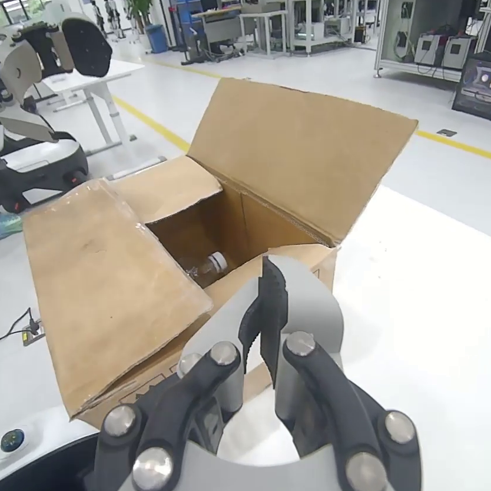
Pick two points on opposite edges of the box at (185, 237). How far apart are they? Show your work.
True size ≈ 36.0 cm
Edges: (43, 323), (392, 113)
Size in pixels = √((392 − 43)² + (323 − 113)²) = 407 px
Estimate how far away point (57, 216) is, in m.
0.33
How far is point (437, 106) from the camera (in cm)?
246.8
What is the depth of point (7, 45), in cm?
23.2
